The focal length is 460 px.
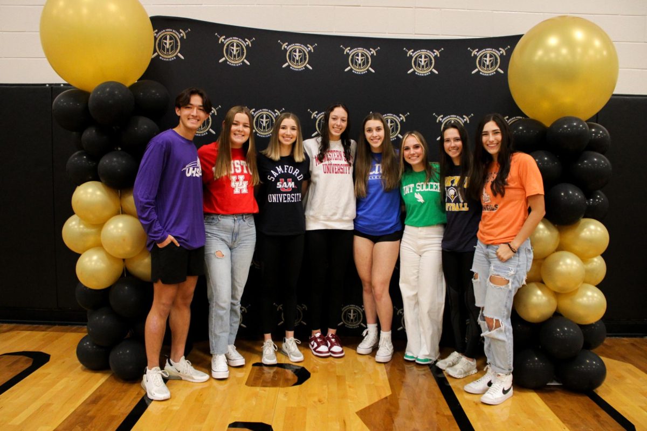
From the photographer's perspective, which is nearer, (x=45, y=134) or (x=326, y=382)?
(x=326, y=382)

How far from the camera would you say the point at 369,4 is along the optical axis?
3.54m

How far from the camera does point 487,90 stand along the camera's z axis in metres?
3.33

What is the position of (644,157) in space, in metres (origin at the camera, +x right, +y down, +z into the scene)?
(2.39, -0.44, 3.44)

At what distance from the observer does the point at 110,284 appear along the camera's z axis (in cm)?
264

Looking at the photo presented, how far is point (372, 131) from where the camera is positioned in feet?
9.66

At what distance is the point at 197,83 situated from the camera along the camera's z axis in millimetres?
3258

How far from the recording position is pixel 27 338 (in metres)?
3.31

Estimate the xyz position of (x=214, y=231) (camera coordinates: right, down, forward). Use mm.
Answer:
(-633, 93, 2695)

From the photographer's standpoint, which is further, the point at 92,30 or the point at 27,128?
the point at 27,128

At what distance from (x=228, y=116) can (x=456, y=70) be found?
1.71 meters

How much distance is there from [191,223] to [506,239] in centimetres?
166

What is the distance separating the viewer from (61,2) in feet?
8.18

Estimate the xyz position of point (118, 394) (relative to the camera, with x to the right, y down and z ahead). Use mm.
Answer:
(-1105, 962, 2492)

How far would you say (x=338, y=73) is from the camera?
3.34m

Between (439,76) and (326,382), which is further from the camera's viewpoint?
(439,76)

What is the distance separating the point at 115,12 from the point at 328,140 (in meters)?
1.42

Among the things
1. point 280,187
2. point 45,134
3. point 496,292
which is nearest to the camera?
point 496,292

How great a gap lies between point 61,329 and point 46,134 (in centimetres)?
149

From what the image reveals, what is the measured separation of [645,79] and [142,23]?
371 cm

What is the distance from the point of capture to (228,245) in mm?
2740

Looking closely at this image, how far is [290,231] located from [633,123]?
2.68 meters

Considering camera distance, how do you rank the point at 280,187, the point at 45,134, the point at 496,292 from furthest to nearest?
1. the point at 45,134
2. the point at 280,187
3. the point at 496,292
